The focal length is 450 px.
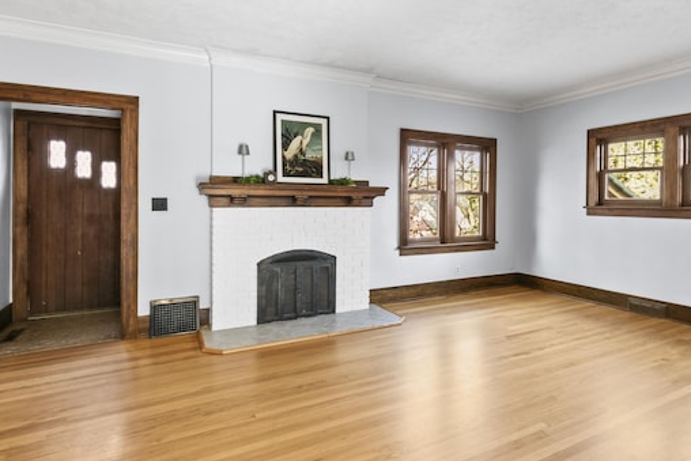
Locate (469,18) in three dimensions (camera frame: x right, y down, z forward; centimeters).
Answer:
(108, -182, 392)

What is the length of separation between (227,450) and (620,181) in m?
5.71

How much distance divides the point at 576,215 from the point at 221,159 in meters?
4.83

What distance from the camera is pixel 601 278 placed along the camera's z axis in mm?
5878

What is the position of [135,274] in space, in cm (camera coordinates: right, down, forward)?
(-207, 44, 467)

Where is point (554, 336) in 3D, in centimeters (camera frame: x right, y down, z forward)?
(214, 109, 444)

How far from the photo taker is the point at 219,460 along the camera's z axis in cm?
237

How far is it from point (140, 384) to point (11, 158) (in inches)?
139

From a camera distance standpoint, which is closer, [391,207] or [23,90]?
[23,90]

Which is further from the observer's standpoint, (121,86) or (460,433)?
(121,86)

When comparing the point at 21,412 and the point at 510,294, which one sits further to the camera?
the point at 510,294

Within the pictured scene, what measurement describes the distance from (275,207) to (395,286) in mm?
2124

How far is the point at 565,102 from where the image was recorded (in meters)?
6.43

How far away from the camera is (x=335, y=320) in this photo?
16.6ft

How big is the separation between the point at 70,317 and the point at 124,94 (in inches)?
109

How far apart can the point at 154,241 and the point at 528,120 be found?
18.6 ft

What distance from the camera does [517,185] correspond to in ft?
23.8

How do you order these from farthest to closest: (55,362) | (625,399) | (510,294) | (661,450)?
(510,294) > (55,362) > (625,399) > (661,450)

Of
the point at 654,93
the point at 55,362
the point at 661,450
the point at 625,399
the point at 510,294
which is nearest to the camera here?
the point at 661,450

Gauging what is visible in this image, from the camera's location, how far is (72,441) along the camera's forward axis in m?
2.64

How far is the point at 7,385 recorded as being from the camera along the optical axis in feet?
11.4

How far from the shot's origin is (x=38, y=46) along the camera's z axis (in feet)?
14.2

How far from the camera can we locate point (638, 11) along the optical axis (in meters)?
3.64
